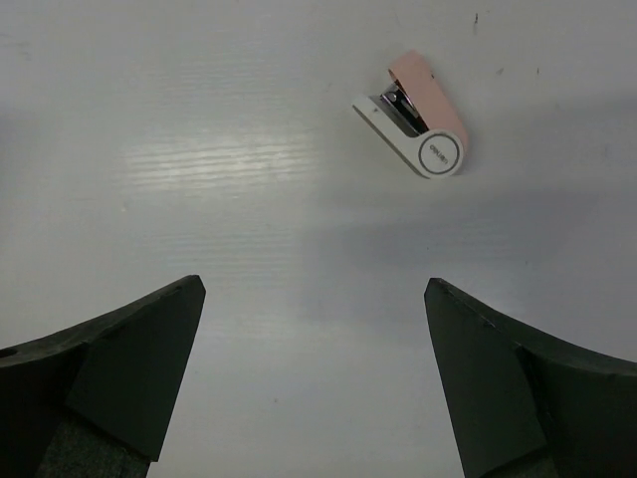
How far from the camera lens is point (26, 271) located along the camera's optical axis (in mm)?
276

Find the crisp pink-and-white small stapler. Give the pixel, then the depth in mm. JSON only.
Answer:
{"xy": [414, 130], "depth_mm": 206}

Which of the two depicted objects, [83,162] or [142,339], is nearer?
[142,339]

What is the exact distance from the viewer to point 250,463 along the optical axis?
28.5 cm

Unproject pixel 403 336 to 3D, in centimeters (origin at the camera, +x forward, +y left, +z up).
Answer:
(25.1, -4.9, -6.4)

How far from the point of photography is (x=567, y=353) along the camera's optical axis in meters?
0.077

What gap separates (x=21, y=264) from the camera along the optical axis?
0.275 meters

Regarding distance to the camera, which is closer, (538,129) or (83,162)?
(538,129)

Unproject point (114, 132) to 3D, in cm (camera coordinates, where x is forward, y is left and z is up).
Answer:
(24.8, 13.6, 6.6)

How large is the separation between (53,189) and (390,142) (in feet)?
0.741

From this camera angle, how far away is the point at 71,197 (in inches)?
10.26

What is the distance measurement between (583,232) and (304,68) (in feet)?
0.619

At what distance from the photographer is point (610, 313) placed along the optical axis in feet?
0.761

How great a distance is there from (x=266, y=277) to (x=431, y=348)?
0.380 ft

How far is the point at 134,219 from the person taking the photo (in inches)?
10.16

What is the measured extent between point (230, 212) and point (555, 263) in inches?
7.91

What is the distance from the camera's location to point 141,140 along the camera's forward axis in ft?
0.810

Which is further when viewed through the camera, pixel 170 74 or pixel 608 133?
pixel 170 74
